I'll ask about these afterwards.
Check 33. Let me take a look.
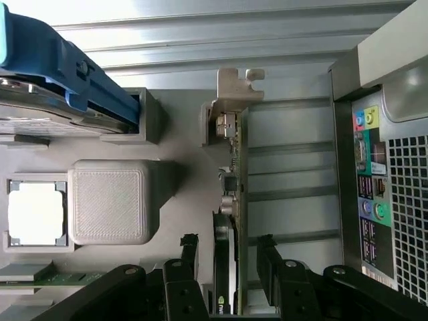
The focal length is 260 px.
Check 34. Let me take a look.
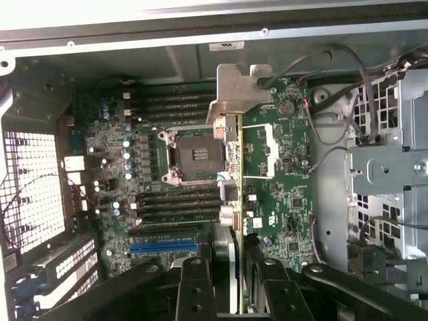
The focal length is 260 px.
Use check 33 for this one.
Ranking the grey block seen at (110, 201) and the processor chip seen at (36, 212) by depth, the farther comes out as the processor chip.
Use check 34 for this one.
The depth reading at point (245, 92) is 118 millimetres.
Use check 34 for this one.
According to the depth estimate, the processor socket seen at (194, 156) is 337 millimetres from the camera.
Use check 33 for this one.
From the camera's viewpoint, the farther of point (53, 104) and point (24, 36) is point (53, 104).
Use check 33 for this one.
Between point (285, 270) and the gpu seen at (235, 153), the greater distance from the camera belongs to the gpu seen at (235, 153).
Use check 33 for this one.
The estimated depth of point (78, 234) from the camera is 87 millimetres.
